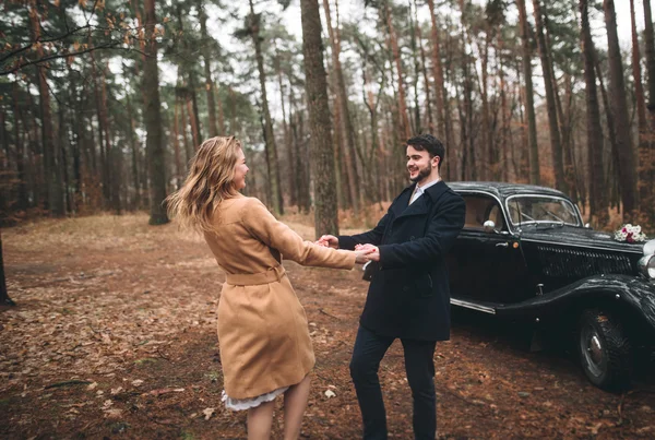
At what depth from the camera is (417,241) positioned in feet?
8.55

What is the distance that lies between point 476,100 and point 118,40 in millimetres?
20995

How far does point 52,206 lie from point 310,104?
19.4 metres

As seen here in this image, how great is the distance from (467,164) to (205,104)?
67.8ft

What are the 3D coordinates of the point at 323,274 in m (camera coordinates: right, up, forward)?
(-0.09, -1.27, 9.18)

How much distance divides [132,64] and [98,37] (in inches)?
769

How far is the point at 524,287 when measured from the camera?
16.4ft

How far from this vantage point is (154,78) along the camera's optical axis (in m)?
16.7

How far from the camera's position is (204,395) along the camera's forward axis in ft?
12.2

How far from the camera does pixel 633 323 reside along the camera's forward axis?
3.71 m

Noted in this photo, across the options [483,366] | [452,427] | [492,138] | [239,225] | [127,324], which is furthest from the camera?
[492,138]

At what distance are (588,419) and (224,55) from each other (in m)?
23.1

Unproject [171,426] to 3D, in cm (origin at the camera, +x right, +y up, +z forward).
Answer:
(-126, -168, 321)

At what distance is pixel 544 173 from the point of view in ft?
93.2

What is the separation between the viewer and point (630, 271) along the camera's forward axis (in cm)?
403

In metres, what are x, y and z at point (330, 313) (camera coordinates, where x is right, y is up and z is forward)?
(0.04, -1.53, 6.41)

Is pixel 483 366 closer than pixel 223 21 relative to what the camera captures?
Yes

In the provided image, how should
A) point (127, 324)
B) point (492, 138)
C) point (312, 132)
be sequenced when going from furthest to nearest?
point (492, 138) > point (312, 132) > point (127, 324)

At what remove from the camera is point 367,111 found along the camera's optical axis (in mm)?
35750

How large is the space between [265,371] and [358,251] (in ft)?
3.05

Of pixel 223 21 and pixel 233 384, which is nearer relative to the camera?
pixel 233 384

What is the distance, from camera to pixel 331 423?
3.39 metres

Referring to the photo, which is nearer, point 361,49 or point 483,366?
point 483,366
